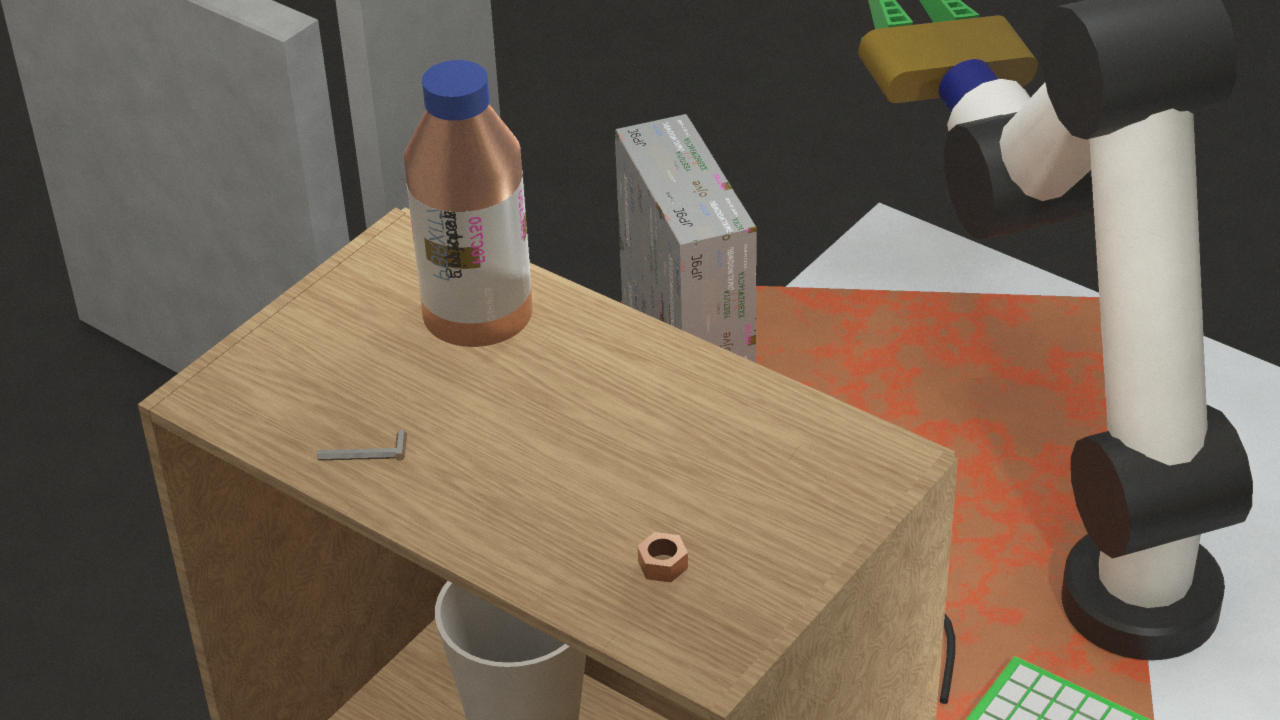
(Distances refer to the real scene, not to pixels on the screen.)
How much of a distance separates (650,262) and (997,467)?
1.100ft

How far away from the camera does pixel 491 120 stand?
1049 mm

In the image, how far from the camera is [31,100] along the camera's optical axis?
10.223 ft

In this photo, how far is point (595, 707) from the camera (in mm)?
1318

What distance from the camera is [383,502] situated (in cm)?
102.8

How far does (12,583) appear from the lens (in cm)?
297.8

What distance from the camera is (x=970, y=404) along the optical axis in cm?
195.6

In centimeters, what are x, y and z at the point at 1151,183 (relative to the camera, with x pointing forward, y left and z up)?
(156.3, -35.0, 12.1)

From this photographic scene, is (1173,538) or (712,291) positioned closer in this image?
(1173,538)

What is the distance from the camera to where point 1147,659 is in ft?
5.661

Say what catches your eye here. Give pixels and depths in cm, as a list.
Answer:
- hex key (368, 453): 104.7 cm
- bottle (467, 212): 105.5 cm

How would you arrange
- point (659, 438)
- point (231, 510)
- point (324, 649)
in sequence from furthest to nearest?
point (324, 649)
point (231, 510)
point (659, 438)

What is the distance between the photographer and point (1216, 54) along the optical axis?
1.530 meters

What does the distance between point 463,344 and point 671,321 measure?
78.1 centimetres

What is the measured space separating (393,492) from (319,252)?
188.4 centimetres

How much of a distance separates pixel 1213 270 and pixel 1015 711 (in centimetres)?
185.3

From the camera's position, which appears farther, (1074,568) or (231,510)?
(1074,568)

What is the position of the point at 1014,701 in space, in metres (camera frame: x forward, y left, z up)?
(1.682, -0.276, -0.252)
